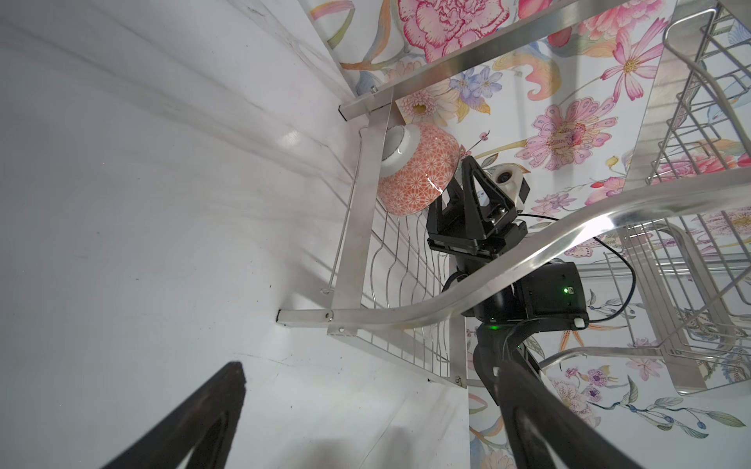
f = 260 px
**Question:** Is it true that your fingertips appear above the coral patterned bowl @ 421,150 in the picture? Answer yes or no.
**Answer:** No.

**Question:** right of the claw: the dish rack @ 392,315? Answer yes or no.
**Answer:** Yes

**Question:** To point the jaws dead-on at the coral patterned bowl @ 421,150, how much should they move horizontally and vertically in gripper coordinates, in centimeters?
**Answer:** Aligning the claw with the coral patterned bowl @ 421,150 in the gripper frame takes 5.2 cm right and 3.1 cm up.

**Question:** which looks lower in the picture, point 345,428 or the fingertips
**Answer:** Point 345,428 is lower in the picture.

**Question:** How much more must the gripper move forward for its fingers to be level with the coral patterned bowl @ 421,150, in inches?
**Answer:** About 8.8 in, forward only.

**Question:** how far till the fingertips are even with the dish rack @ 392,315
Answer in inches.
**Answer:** 2.7 in in the pointing direction.

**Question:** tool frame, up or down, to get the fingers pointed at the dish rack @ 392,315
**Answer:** To aim directly at the dish rack @ 392,315, the end effector must shift, in its own frame, down.

